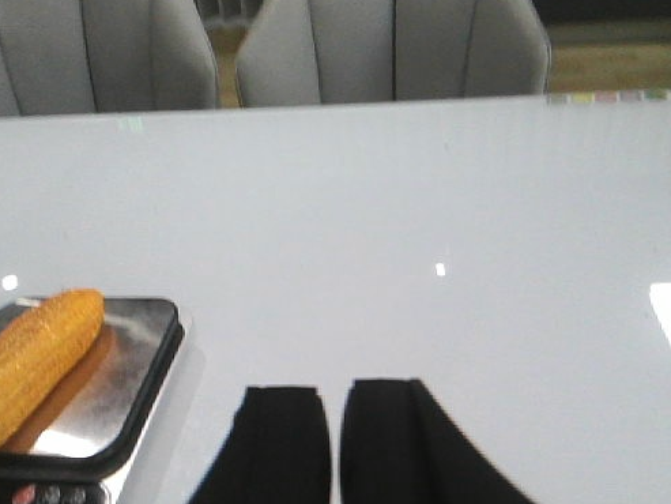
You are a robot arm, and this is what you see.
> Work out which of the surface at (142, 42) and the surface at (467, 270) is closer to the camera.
the surface at (467, 270)
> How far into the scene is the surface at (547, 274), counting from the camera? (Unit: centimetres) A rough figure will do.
53 centimeters
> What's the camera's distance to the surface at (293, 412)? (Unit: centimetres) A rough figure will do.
10 centimeters
